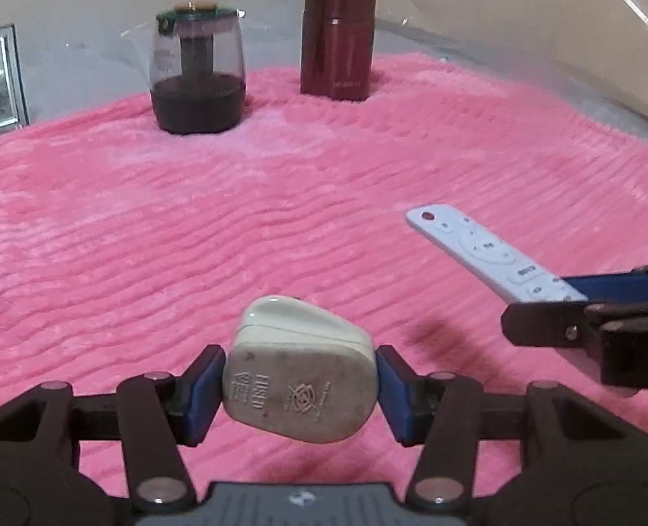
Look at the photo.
Q1. The white plug at pixel (298, 377) is how far from the camera?
A. 139 millimeters B. 91 millimeters C. 213 millimeters D. 60 millimeters
A1. A.

Q2. Next, the distance between the pink blanket at pixel (123, 250) and the white plug at pixel (298, 377).
A. 795 millimeters B. 268 millimeters C. 553 millimeters D. 385 millimeters
A2. B.

Q3. Next, the distance between the spot at pixel (559, 333) and the spot at pixel (319, 282).
A. 201 millimeters B. 56 millimeters C. 381 millimeters D. 106 millimeters
A3. A.

Q4. how far between the spot at pixel (12, 217) and the spot at pixel (349, 46)
A. 291 millimeters B. 894 millimeters C. 510 millimeters D. 1568 millimeters
A4. C.

Q5. In this picture, how far from the camera is the pink blanket at pixel (123, 250)?
A. 739 millimeters B. 1536 millimeters C. 356 millimeters D. 171 millimeters
A5. C.

